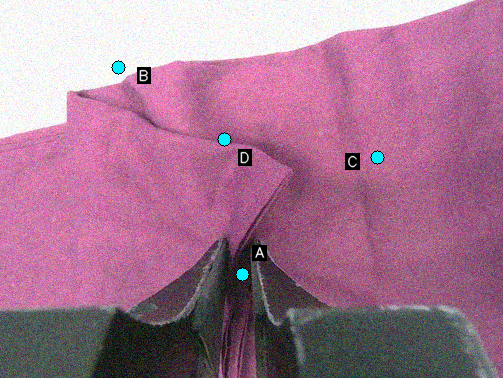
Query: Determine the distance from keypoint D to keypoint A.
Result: Roughly 6.8 cm.
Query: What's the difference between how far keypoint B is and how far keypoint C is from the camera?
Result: 3.2 cm behind.
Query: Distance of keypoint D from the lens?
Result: 15.7 cm, roughly.
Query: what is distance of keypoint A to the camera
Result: Somewhere near 15.0 cm.
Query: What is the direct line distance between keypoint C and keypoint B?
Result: It comes to 15.4 cm.
